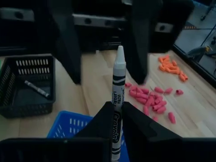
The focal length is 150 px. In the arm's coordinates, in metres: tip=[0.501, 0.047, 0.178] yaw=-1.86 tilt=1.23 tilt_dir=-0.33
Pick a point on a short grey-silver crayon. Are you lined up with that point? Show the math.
Short grey-silver crayon: at (117, 83)
Where the gripper would land if it went straight down: (118, 106)
Gap right in the picture ≈ -0.005 m
Gap up in the picture ≈ -0.001 m
Picture right, in the arm's axes = (cos(yaw), sin(yaw)) = (cos(-1.86), sin(-1.86)) = (-0.285, -0.958)
Picture up, in the arm's axes = (-sin(yaw), cos(yaw)) = (0.958, -0.285)
Move = gap right × picture right + gap up × picture up = -0.005 × (-0.285, -0.958) + (-0.001) × (0.958, -0.285) = (0.000, 0.005) m
Goal = tip + move = (0.501, 0.047) + (0.000, 0.005) = (0.501, 0.052) m
Length of the move = √(0.000² + 0.005²) = 0.005 m
Lined up (within 0.02 m)? 0.005 < 0.02, so yes
